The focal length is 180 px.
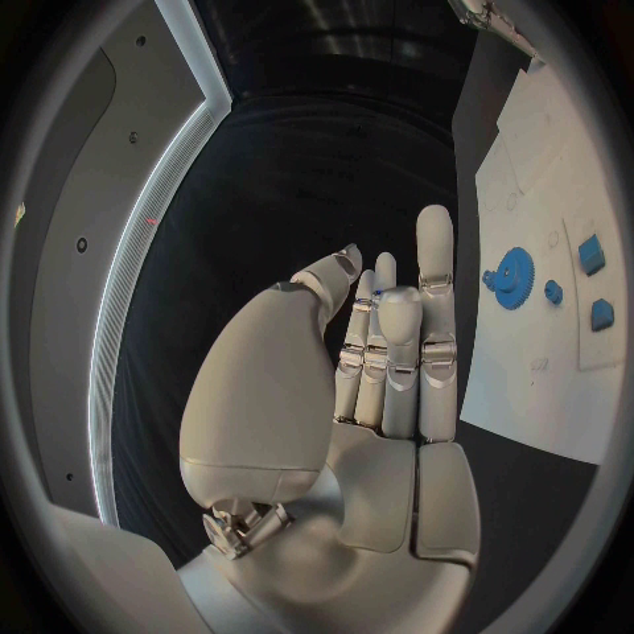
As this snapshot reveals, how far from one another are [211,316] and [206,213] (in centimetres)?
50.1

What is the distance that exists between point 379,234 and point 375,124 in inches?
20.21

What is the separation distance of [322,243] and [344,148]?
0.401m

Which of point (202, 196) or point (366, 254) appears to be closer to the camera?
point (366, 254)

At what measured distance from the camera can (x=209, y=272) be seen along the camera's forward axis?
739mm

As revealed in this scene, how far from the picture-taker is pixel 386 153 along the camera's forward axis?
0.598 meters

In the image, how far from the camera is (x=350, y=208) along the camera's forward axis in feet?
1.977

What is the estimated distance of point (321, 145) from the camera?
692 millimetres

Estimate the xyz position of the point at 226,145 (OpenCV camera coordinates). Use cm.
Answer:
(-63.0, -93.3, 91.1)

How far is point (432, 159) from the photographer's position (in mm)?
541

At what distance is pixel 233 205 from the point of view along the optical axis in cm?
77.2

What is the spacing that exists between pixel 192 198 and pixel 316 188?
2.835 ft

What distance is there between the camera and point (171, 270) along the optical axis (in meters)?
0.830

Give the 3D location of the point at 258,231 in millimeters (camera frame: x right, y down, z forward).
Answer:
(-258, -290, 699)

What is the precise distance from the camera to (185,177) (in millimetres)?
991

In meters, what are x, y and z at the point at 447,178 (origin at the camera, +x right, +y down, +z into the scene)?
(0.487, -0.429, 0.513)

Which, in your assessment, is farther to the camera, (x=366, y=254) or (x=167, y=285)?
(x=167, y=285)

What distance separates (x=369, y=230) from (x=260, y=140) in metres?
0.810

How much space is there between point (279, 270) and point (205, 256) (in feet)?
1.445

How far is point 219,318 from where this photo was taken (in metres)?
0.685

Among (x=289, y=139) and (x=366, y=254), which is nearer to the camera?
(x=366, y=254)
